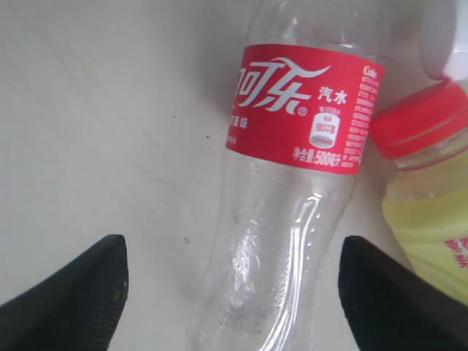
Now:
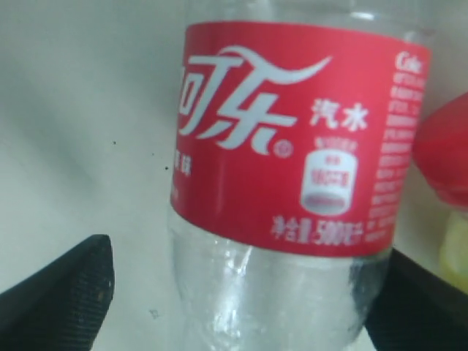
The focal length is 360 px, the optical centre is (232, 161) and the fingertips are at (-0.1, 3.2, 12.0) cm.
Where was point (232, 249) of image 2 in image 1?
[267, 168]
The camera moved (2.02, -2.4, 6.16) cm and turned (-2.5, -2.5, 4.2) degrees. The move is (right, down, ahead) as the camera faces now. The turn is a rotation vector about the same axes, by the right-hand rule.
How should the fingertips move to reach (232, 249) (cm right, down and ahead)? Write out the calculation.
Match in image 1: (267, 168)
Lens distortion: small
With the camera's turn undone = (267, 168) rotated by (2.5, 2.5, -4.2) degrees = (283, 149)
Parallax in y = 149 − 249 = -100 px
Pixels from centre = 149 − 161 = -12 px
Depth = (focal length × move down − pixels from centre × move ahead) ÷ parallax = (360 × (-2.4) − (-12) × 6.16) ÷ (-100) = (-864 − (-73.92)) ÷ (-100) = -790.08 ÷ (-100) = 7.9 cm
Right of the camera = (x − centre x) × depth ÷ focal length = (232 − 232) × 7.9 ÷ 360 = 0.0 cm
Down from the camera = (y − centre y) × depth ÷ focal length = (249 − 161) × 7.9 ÷ 360 = 1.9 cm
From the fingertips = (right, down, depth) − fingertips = (0.0, 1.9, 7.9) − (-0.1, 3.2, 12.0) = (0.1, -1.3, -4.1) cm
Would closing now pinch that exact spot? no
